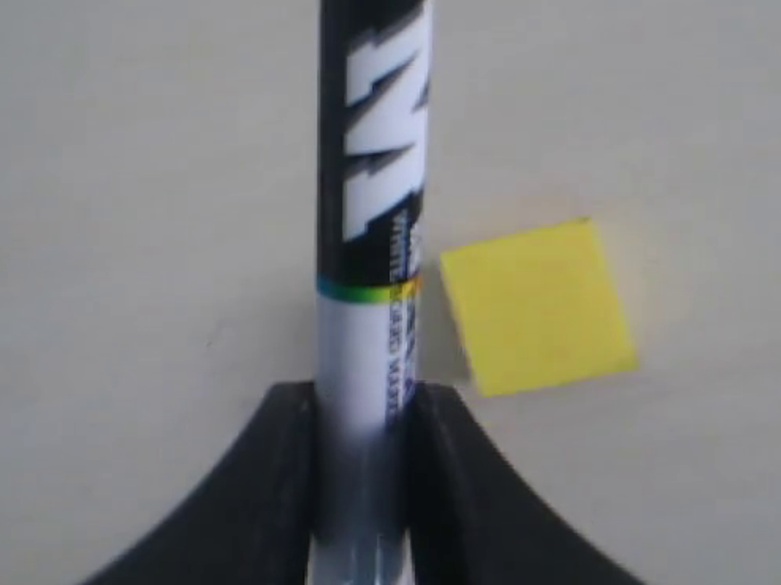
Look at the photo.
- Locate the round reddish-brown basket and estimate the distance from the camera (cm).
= Not in frame.
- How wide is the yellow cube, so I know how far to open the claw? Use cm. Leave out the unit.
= 6.1
